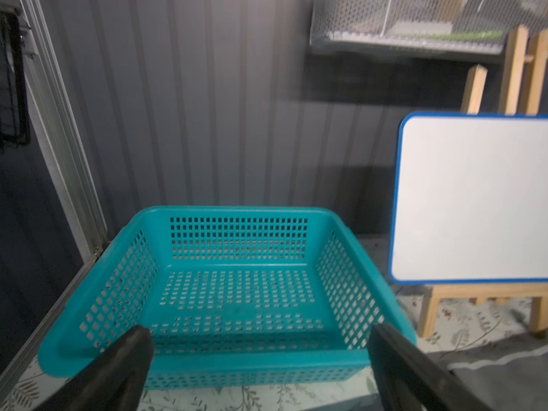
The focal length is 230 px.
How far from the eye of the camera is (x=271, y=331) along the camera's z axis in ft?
1.083

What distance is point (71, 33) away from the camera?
33.4cm

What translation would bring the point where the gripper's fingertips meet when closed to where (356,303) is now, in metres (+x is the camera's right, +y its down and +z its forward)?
(0.114, 0.071, 0.217)

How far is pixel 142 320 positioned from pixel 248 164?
315 mm

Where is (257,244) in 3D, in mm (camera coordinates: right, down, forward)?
(-33, 67, 430)

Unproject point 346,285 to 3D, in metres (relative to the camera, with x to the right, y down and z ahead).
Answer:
(0.101, 0.107, 0.337)

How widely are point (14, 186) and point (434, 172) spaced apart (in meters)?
0.581

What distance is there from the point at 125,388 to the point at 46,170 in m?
0.461

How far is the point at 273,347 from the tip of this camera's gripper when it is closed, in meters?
0.252

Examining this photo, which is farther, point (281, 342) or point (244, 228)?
point (244, 228)

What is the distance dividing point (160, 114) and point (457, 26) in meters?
0.460

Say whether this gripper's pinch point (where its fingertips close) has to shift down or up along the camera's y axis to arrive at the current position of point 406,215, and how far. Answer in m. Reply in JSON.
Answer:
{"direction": "up", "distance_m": 0.038}

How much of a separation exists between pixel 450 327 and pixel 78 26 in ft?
2.342

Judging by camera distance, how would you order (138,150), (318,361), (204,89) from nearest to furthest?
(318,361), (204,89), (138,150)

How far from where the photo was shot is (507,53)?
317 millimetres

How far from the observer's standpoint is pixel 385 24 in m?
0.295

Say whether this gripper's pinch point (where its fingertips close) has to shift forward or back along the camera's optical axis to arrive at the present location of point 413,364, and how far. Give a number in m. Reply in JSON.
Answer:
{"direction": "back", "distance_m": 0.022}

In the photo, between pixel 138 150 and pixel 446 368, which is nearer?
pixel 446 368

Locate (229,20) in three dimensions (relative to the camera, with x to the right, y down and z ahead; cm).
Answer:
(-7.3, -27.9, 36.5)

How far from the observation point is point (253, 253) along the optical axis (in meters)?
0.434

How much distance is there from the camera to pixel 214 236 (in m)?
0.417

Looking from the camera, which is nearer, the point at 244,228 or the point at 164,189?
the point at 244,228

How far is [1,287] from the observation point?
0.289 m

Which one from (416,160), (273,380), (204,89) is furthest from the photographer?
(204,89)

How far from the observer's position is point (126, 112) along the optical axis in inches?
15.57

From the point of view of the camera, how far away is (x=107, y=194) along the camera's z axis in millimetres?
455

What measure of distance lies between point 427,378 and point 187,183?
1.551ft
